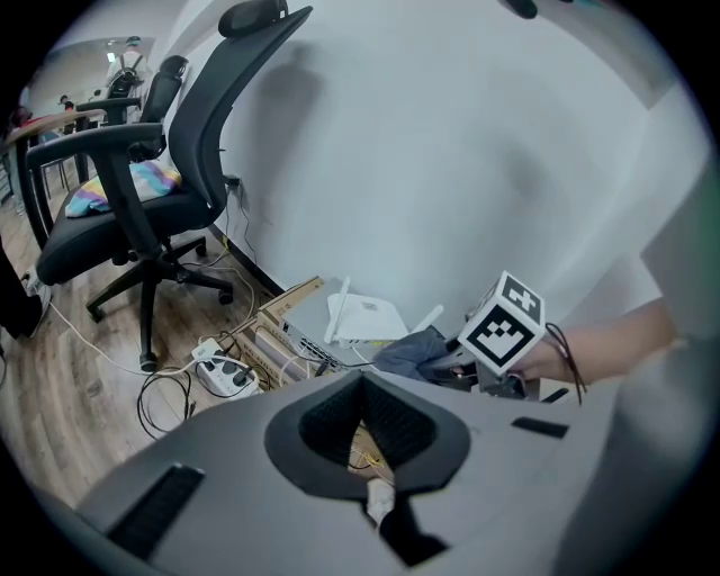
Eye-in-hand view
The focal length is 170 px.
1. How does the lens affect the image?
Fisheye distortion with dark, rounded corners
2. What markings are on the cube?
Black and white square marker patterns
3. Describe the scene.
A wide-angle view shows an office corner with black swivel chairs on a wood-look floor beside a pale wall. A white router with antennas sits on boxy equipment, near a white power strip and loose cables. An arm reaches in from the right beside a cube with black and white markers.
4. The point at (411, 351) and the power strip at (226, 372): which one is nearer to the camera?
From the camera's viewpoint, the closer of the point at (411, 351) and the power strip at (226, 372) is the point at (411, 351).
